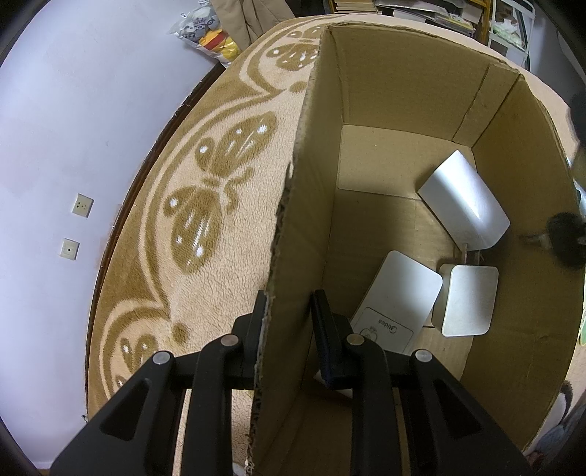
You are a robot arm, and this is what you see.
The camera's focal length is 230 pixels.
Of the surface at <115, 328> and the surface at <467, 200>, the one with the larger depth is the surface at <115, 328>.
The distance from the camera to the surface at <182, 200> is 24.3cm.
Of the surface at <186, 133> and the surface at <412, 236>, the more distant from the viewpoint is the surface at <186, 133>.
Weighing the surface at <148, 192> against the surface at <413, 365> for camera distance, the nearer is the surface at <413, 365>.
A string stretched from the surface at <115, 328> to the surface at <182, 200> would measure 21.4cm.
